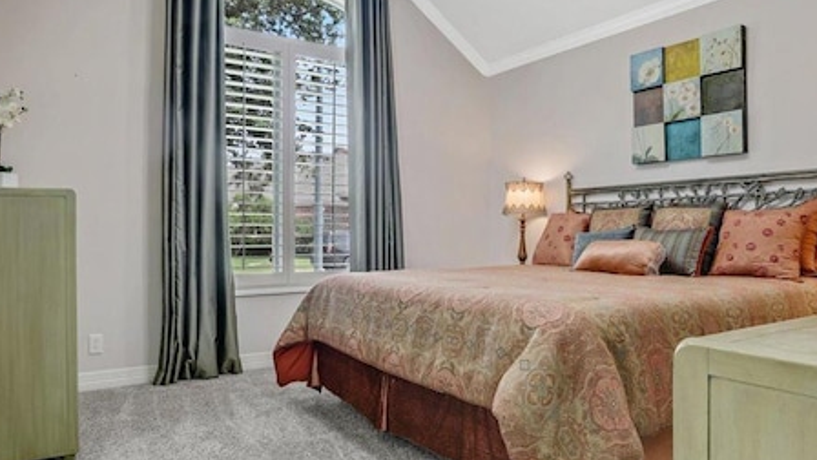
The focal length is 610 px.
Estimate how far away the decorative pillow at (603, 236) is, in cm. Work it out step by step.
Endpoints: (572, 254), (634, 227)
True size ≈ 43.1 cm
Size in the image = √((634 - 572)² + (254 - 227)²) = 68 px
Distance from the camera = focal length × true size / size in the image = 610 × 43.1 / 68 = 386.6 cm
